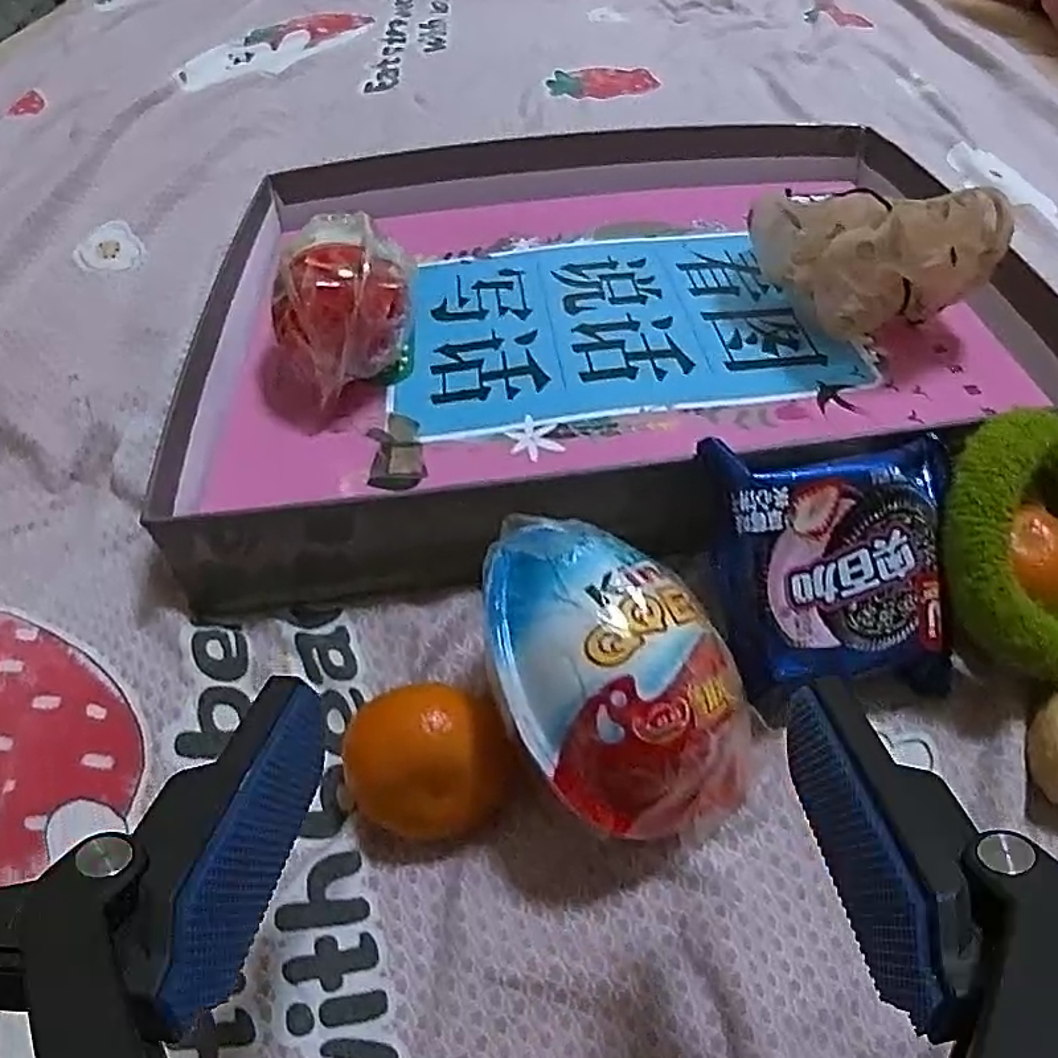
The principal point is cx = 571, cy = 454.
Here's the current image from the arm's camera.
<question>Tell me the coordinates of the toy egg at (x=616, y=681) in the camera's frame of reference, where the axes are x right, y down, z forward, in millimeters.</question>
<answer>[10, 39, 150]</answer>
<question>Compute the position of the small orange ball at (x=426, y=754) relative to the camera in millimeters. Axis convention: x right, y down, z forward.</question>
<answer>[-29, 59, 165]</answer>
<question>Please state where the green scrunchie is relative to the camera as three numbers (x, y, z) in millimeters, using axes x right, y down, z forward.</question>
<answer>[119, -5, 189]</answer>
